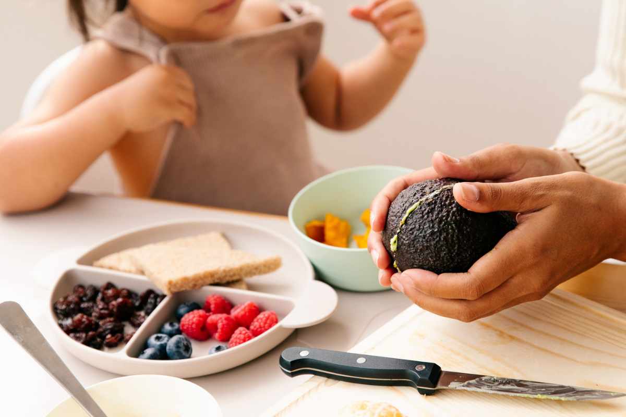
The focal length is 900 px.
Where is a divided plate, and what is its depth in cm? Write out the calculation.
Pixel: (264, 291)
Opposite edges: (49, 310), (332, 288)
Size in the image = sqrt((332 - 49)^2 + (310 - 288)^2) = 284 px
Physical size ≈ 20.2 cm
Depth = focal length * physical size / size in the image = 900 * 20.2 / 284 = 64.0 cm
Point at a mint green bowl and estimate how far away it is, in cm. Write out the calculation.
Pixel: (350, 209)
Opposite edges: (335, 285), (348, 168)
Size in the image = sqrt((348 - 335)^2 + (285 - 168)^2) = 118 px
Physical size ≈ 9.5 cm
Depth = focal length * physical size / size in the image = 900 * 9.5 / 118 = 72.5 cm
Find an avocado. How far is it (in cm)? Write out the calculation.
Pixel: (438, 229)
Opposite edges: (385, 225), (511, 229)
Size in the image = sqrt((511 - 385)^2 + (229 - 225)^2) = 126 px
Physical size ≈ 7.6 cm
Depth = focal length * physical size / size in the image = 900 * 7.6 / 126 = 54.3 cm
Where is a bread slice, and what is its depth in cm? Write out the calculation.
Pixel: (198, 266)
Opposite edges: (135, 266), (279, 266)
Size in the image = 279 - 135 = 144 px
Physical size ≈ 10.6 cm
Depth = focal length * physical size / size in the image = 900 * 10.6 / 144 = 66.2 cm
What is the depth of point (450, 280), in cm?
53.6
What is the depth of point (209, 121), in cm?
91.2
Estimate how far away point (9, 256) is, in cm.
73.8
